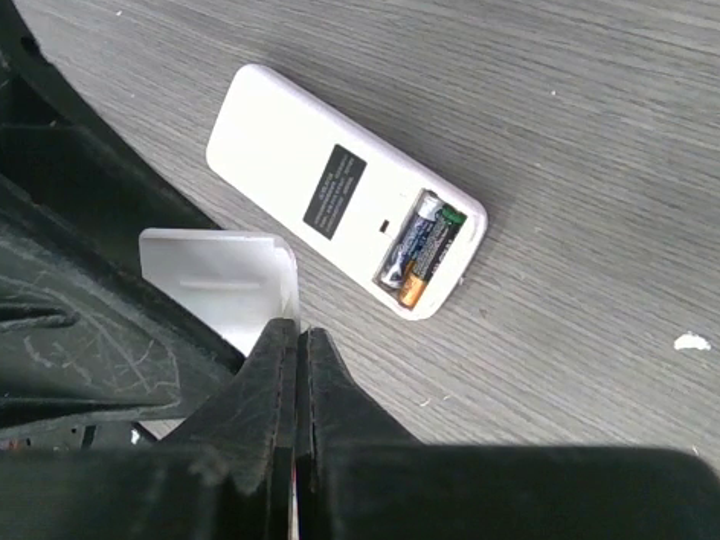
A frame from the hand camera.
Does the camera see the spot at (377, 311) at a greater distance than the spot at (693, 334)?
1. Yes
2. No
1. Yes
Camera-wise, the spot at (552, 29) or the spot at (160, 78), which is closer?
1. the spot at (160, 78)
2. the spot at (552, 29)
2. the spot at (552, 29)
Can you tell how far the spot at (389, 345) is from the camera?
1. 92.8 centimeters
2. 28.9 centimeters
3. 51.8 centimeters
2. 28.9 centimeters
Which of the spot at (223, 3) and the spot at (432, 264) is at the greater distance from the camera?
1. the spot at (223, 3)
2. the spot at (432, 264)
1. the spot at (223, 3)
